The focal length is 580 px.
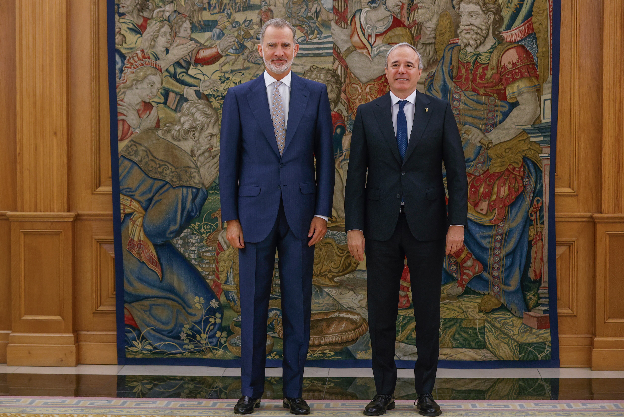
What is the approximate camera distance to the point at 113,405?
9.85 ft

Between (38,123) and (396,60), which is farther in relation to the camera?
(38,123)

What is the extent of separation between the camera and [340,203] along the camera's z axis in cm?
366

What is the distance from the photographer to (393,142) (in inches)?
110

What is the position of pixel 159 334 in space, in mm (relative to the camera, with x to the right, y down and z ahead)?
(-978, 804, 3713)

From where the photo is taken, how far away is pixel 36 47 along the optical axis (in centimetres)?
364

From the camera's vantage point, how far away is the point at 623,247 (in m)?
3.57

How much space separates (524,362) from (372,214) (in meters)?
1.59

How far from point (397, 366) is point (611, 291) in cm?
140

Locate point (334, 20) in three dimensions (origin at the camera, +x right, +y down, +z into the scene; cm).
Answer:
(14, -115, 356)

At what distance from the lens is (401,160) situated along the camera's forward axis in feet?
9.12

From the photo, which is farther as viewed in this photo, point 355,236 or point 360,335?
point 360,335

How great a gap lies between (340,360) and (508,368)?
104cm

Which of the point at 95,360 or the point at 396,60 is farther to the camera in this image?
the point at 95,360

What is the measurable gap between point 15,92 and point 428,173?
8.98 ft

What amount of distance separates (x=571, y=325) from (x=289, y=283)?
1.95m

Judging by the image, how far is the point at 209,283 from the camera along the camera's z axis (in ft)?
12.1

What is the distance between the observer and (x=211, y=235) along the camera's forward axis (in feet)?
12.1

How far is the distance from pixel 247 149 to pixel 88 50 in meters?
1.58

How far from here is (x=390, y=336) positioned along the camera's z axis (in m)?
2.87

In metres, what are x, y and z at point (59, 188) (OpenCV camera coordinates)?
(-1.61, -0.13, 3.69)
